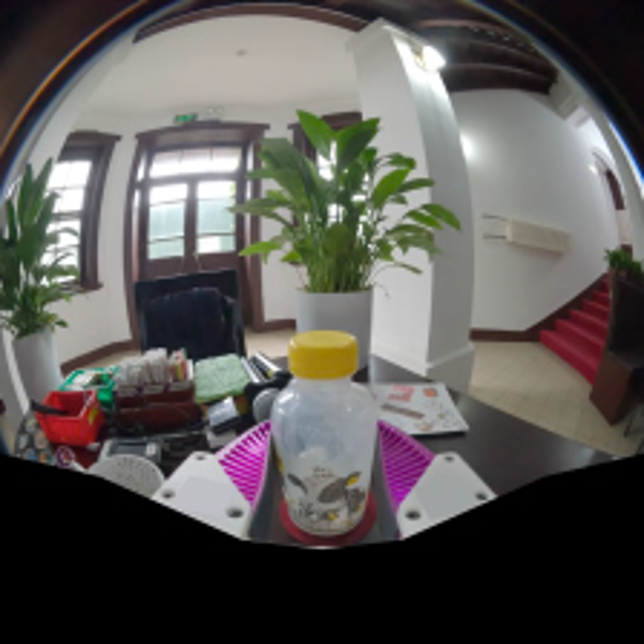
- What's the depth to the spot at pixel <441, 314>?
- 1.11 metres.
- What's the depth to the spot at pixel <409, 349>?
- 1.21 metres.
- What's the depth to the spot at pixel <493, 306>?
- 2.58 metres.
